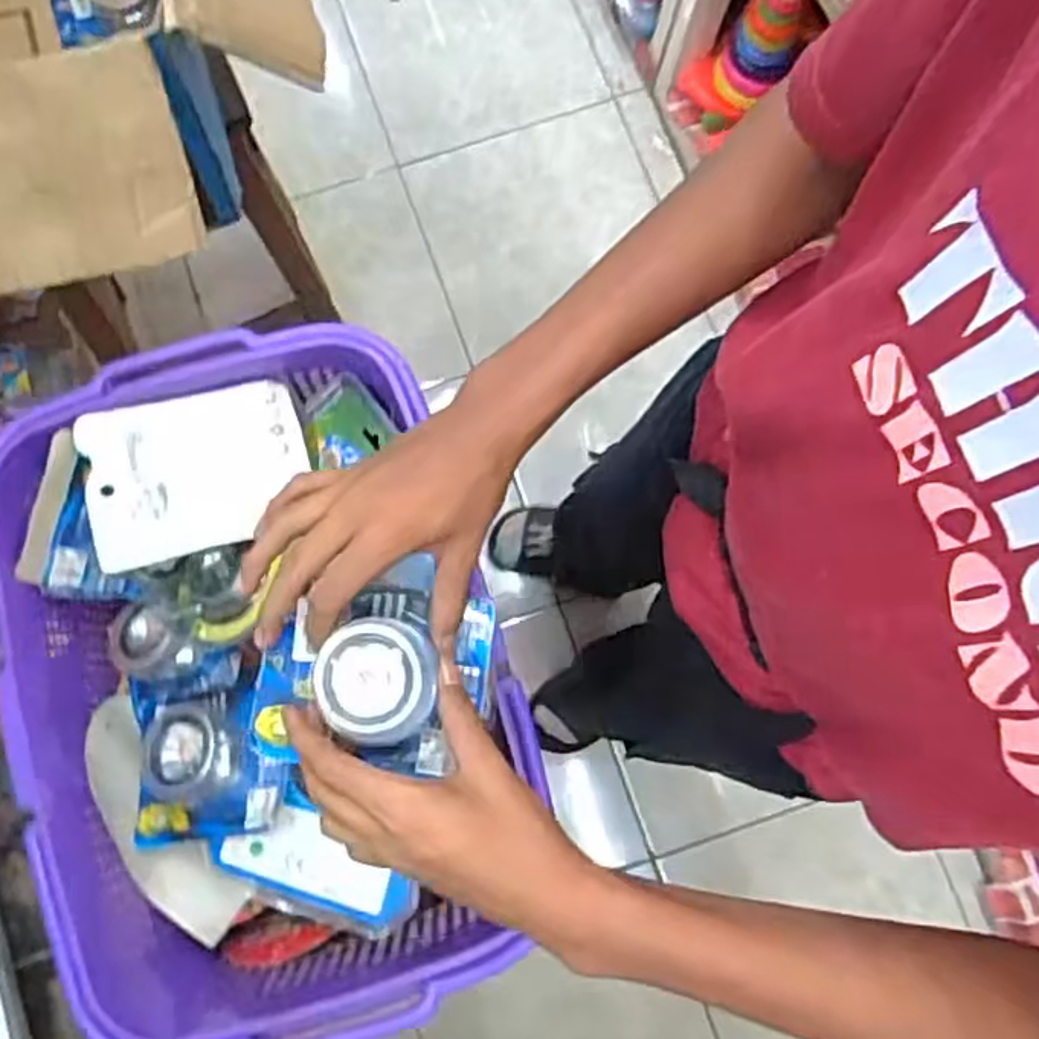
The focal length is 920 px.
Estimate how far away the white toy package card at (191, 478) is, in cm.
58.4
